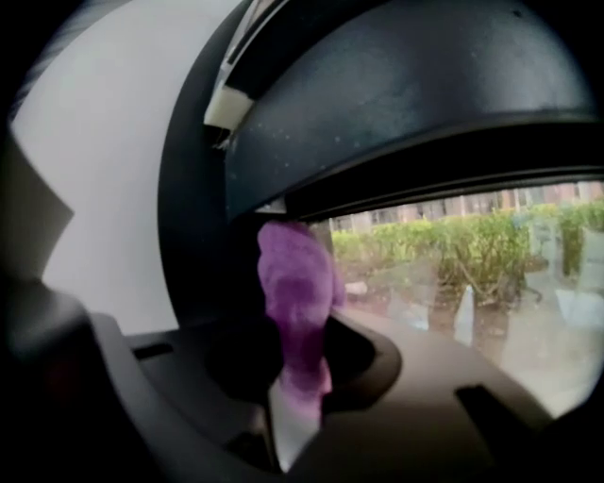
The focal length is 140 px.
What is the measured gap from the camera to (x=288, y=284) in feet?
0.264

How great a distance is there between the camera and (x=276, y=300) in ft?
0.258

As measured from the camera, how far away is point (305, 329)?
0.243ft

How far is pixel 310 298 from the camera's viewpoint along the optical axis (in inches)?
3.07

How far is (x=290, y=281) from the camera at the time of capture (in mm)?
81

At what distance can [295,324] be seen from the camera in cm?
7.4

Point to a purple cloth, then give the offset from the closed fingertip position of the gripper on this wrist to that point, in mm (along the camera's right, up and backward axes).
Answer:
(293, 302), offset (1, 16, 29)

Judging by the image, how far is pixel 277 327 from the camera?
7.4 centimetres

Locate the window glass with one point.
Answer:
(453, 273)
